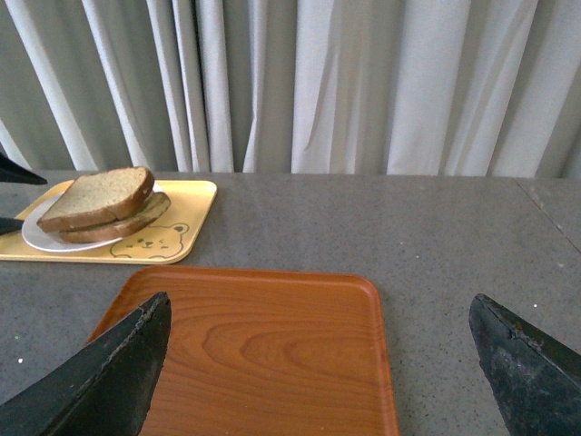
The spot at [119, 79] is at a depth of sixty-three centimetres.
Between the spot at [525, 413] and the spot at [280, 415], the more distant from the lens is the spot at [280, 415].
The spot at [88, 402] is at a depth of six centimetres.
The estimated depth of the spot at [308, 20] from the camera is fifty-four centimetres.
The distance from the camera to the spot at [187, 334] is thirty-nine centimetres.
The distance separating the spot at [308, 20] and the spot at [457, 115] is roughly thirty centimetres.
